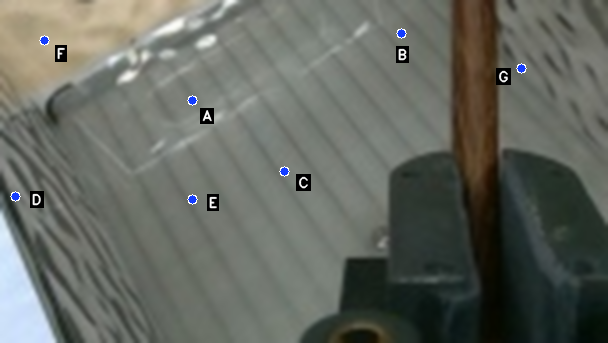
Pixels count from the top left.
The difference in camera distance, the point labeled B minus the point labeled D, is 8.3cm.
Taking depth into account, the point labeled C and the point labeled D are 9.3cm apart.
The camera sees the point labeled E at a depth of 26.9cm.
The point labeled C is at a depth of 26.5cm.
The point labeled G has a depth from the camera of 25.4cm.
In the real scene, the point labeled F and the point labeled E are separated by 8.3cm, point to point.
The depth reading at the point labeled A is 28.9cm.
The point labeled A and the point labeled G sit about 11.9cm from each other.
